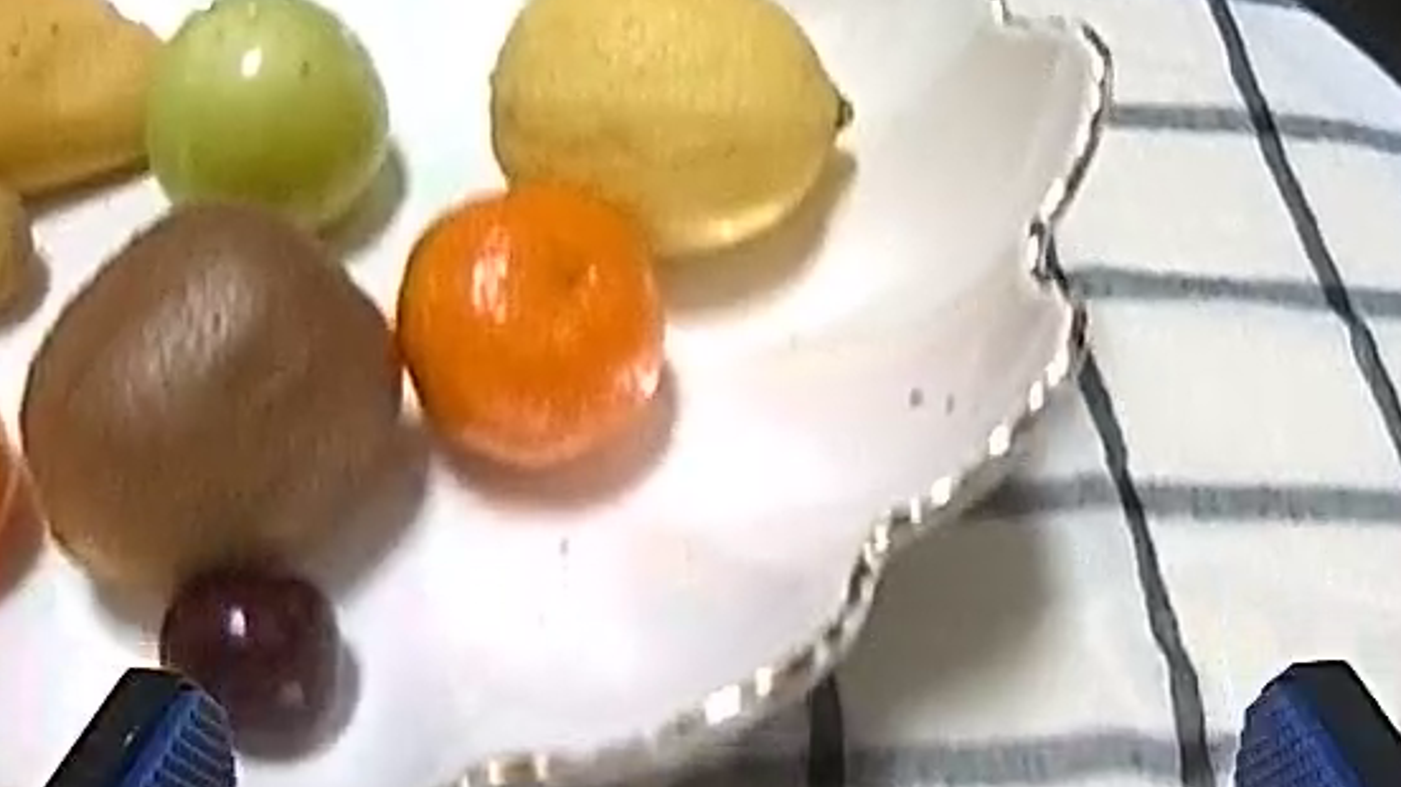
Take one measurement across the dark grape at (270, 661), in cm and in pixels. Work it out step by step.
Actual size: about 3.0 cm
Opposite edges: (199, 576), (328, 730)
Apparent size = sqrt((328 - 199)^2 + (730 - 576)^2) = 201 px
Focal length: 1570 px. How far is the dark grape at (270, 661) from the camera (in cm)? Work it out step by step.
Distance = focal length * actual size / apparent size = 1570 * 3.0 / 201 = 23.4 cm
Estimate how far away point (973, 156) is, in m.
0.273
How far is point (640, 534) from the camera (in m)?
0.261
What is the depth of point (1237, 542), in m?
0.274
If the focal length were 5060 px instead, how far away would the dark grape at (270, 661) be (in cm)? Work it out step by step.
Distance = focal length * actual size / apparent size = 5060 * 3.0 / 201 = 75.5 cm
